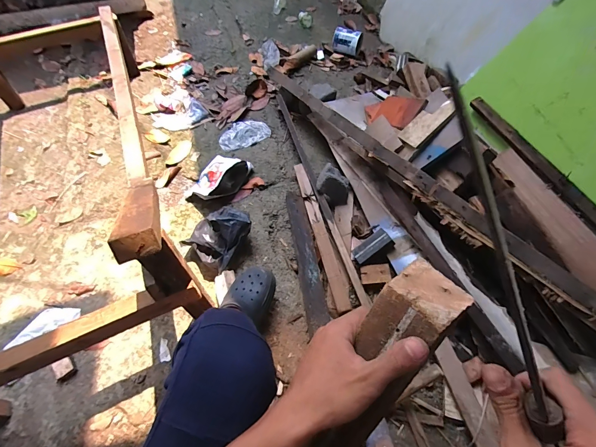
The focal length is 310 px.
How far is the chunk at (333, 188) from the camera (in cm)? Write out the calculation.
Edges: (319, 173), (347, 203)
Actual span ≈ 13.6 cm
Span in pixels = √((347 - 319)² + (203 - 173)²) = 41 px
Depth = focal length × actual span / span in pixels = 310 × 13.6 / 41 = 102.8 cm
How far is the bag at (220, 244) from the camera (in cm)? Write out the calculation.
Edges: (246, 212), (201, 261)
Actual span ≈ 20.5 cm
Span in pixels = √((246 - 201)² + (261 - 212)²) = 67 px
Depth = focal length × actual span / span in pixels = 310 × 20.5 / 67 = 94.9 cm
